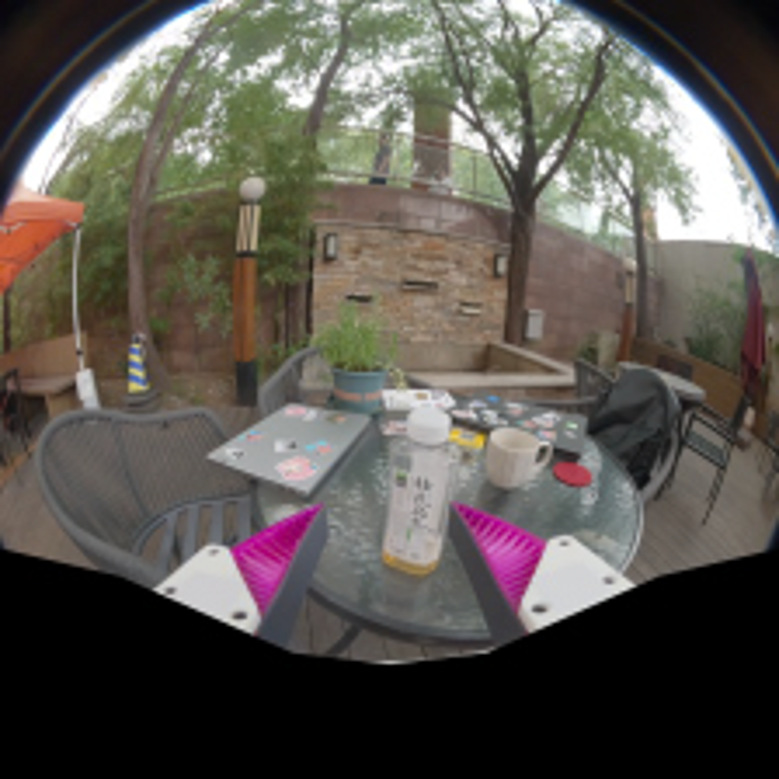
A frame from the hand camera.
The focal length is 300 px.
If the potted plant and the bottle at <422, 464> were towed in a line straight toward the camera, would the bottle at <422, 464> be in front?
=> yes
Would the bottle at <422, 464> need a longer hook than the potted plant to pull it in to the camera?
=> no
Using the usual image convention with the origin at the top-left corner, which has a greater row index: the potted plant or the bottle at <422, 464>?
=> the bottle
